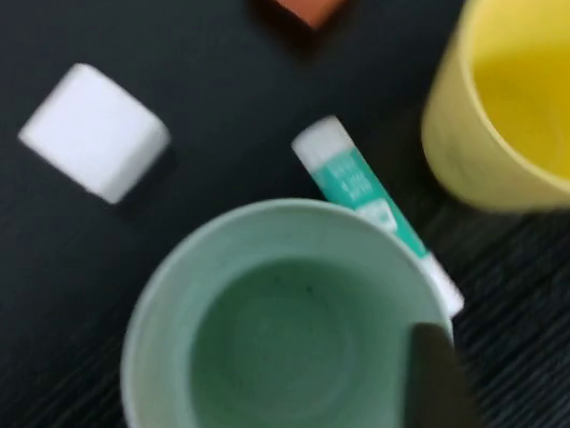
- Checking: how far is the surface at (38,386) from my camera right now? Use a full sentence.
- The surface at (38,386) lies at roughly 0.243 meters from the camera.
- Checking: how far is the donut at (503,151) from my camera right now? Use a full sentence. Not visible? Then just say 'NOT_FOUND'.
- NOT_FOUND
- Which would the camera see as farther away: the surface at (218,177) or the green cup at (272,362)? Use a full sentence. Not visible? Then just say 'NOT_FOUND'.
- Of the pair the surface at (218,177) and the green cup at (272,362), the one farther out is the surface at (218,177).
